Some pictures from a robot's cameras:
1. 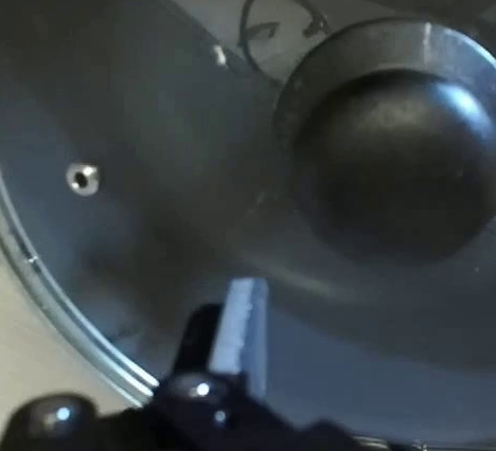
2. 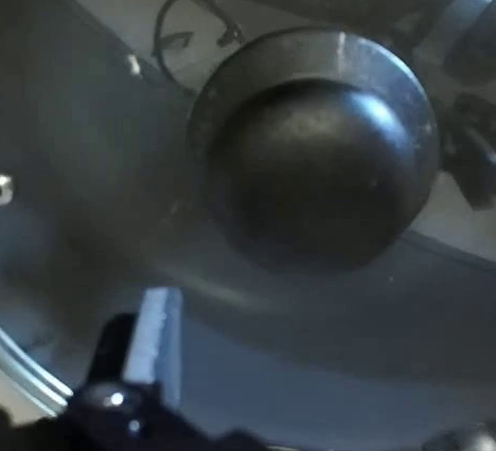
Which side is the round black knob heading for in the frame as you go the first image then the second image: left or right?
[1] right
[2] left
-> 2
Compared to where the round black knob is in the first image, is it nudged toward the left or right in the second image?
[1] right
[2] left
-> 2
